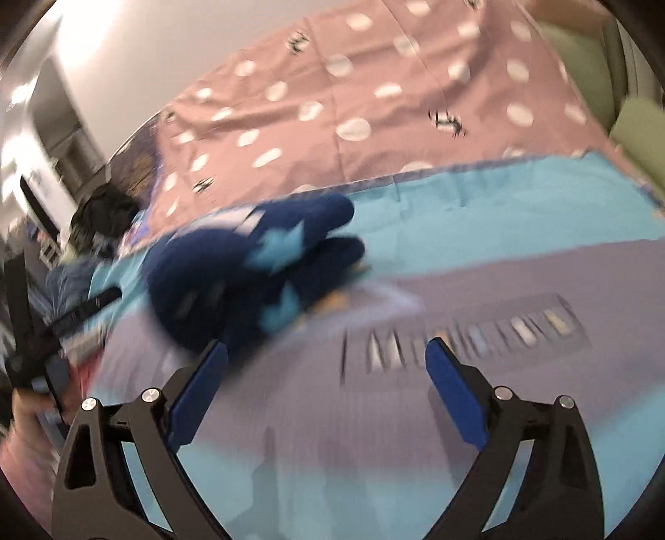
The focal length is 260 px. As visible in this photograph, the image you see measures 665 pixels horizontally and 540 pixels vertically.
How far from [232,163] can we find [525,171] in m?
0.656

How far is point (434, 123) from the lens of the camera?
43.4cm

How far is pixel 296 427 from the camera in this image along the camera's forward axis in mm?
134

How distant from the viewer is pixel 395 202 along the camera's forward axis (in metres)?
0.375

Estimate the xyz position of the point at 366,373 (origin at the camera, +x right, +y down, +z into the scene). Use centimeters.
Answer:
(2.3, 6.3, 14.8)

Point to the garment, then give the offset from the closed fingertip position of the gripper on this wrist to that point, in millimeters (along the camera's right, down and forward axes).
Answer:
(233, 270), offset (-72, -36, 50)

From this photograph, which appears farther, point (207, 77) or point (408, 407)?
point (207, 77)

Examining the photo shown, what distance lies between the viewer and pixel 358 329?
0.177 m

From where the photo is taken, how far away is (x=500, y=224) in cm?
26.0

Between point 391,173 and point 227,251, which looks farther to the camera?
point 391,173

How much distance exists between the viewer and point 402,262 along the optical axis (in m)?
0.252

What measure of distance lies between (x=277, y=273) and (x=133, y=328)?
0.299 meters

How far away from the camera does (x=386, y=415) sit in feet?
0.407

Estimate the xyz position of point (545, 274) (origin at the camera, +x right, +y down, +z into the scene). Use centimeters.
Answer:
(17.2, 0.3, 15.0)

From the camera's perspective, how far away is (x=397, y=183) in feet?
1.279

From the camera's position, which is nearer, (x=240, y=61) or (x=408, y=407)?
(x=408, y=407)

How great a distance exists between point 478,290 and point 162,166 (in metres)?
1.103

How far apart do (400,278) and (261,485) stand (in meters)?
0.193
